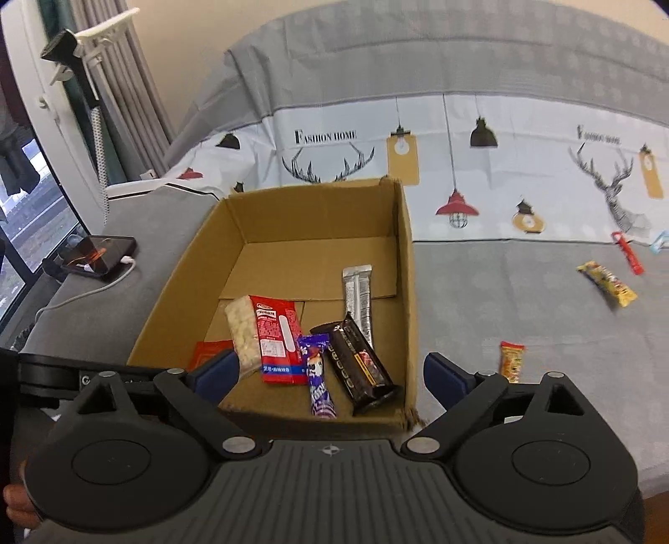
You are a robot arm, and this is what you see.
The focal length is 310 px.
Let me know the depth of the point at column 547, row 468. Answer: Roughly 42 millimetres.
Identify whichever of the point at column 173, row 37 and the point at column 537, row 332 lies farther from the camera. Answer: the point at column 173, row 37
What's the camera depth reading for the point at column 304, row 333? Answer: Its depth is about 395 millimetres.
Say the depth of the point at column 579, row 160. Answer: About 459 millimetres from the camera.
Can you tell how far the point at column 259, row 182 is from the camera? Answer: Approximately 642 millimetres.
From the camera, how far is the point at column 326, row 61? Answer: The point at column 326, row 61 sits about 551 millimetres away.
